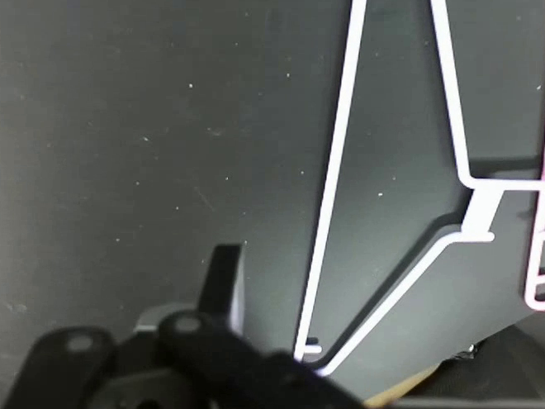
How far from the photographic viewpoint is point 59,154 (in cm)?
37.6

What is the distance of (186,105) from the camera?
36.0 centimetres

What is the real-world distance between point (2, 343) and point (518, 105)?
0.416m

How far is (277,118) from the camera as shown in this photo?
370mm

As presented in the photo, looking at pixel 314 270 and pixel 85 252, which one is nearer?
pixel 85 252

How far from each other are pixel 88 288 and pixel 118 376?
35.9 centimetres

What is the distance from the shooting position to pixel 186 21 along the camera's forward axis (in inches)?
12.90

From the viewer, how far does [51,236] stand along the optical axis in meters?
0.416

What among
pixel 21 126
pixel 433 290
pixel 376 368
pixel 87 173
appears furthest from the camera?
pixel 376 368

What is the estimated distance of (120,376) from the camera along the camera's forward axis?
11.0 cm

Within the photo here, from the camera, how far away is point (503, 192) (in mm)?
431

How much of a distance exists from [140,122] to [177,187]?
0.052 meters

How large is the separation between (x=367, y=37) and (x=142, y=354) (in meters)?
0.272

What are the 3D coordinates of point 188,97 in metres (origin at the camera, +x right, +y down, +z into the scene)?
(-0.049, -0.062, 0.357)

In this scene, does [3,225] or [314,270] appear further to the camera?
[314,270]

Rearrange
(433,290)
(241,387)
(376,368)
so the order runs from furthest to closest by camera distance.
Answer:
(376,368), (433,290), (241,387)

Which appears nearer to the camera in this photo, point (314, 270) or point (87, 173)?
point (87, 173)

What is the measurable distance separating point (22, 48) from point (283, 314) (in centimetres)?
27.6

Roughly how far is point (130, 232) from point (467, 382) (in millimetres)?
674

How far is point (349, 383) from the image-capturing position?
56.8 cm

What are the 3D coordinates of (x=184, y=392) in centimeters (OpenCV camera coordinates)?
(-1.6, 3.6, 11.5)

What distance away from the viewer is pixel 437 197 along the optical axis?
1.407ft

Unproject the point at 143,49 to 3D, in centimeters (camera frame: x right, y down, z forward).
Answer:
(-7.1, -8.5, 33.7)
